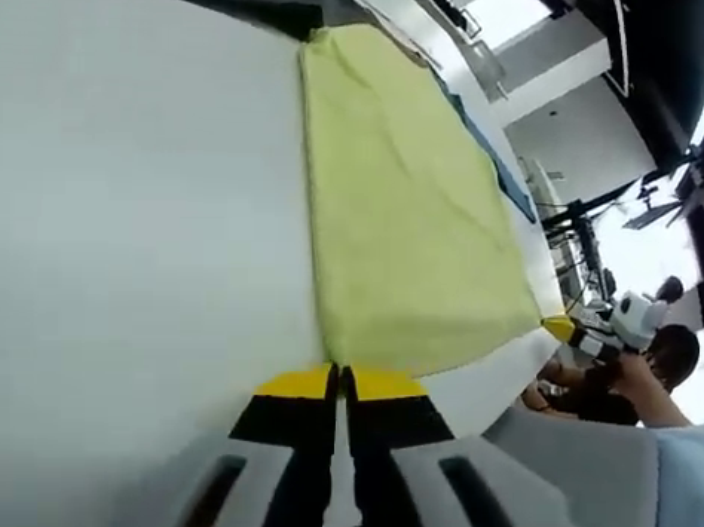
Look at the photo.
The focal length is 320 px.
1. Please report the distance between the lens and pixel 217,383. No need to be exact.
approximately 9 centimeters
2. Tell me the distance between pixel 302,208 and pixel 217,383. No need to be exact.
approximately 8 centimeters
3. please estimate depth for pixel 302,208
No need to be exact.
approximately 14 centimeters
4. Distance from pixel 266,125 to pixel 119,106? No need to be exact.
approximately 7 centimeters
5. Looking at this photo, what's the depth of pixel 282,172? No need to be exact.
approximately 14 centimeters
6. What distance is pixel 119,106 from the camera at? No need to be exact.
approximately 8 centimeters
